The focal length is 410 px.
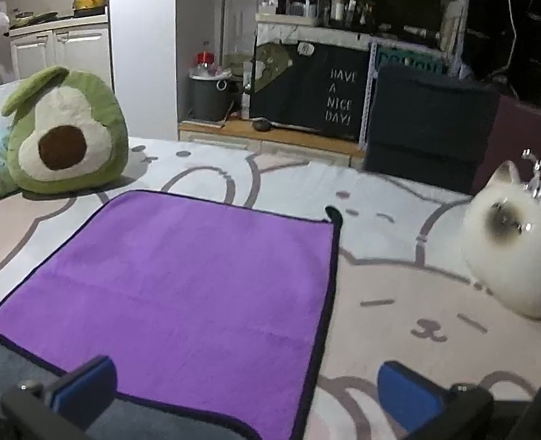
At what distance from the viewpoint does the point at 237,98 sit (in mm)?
2364

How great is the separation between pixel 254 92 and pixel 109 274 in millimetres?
1988

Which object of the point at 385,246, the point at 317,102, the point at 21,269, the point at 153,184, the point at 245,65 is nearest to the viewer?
the point at 21,269

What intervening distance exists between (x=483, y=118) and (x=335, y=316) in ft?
3.337

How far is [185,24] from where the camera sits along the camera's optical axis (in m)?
2.072

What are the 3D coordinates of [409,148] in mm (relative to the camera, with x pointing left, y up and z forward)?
(-425, 227, 1186)

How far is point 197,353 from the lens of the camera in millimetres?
306

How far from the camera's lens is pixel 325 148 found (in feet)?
7.022

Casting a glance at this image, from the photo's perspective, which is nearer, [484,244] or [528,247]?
[528,247]

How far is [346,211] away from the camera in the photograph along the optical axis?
1.709ft

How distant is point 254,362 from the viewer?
30.4 centimetres

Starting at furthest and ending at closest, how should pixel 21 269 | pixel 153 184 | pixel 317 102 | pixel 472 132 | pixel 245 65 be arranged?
pixel 245 65, pixel 317 102, pixel 472 132, pixel 153 184, pixel 21 269

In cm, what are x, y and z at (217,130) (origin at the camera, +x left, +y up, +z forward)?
(29.2, 50.9, 225.4)

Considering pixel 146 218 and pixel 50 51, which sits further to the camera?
pixel 50 51

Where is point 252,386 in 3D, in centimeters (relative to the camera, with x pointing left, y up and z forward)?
(1.2, -12.3, 28.2)

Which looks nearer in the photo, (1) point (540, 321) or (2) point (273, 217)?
(1) point (540, 321)

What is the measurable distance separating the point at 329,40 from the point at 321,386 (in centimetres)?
197.1

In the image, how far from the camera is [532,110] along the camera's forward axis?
1.512 m

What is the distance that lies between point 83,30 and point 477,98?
2.183m

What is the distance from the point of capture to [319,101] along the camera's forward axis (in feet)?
6.939

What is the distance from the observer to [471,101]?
106.8cm

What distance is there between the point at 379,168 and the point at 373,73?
2.867ft

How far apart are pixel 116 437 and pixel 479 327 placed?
339 millimetres
